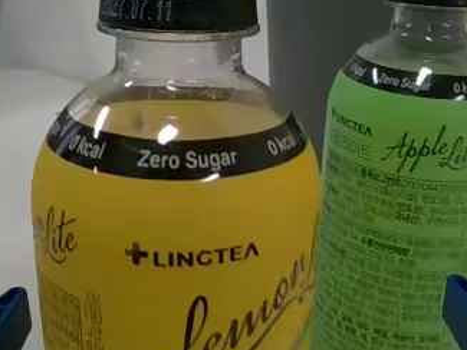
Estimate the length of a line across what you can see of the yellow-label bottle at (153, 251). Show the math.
Real span ≈ 5.7 cm
Opposite edges: (35, 251), (313, 251)
Span in pixels = 313 − 35 = 278 px
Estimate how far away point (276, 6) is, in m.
0.358
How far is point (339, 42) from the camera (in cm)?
32.1
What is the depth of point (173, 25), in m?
0.105
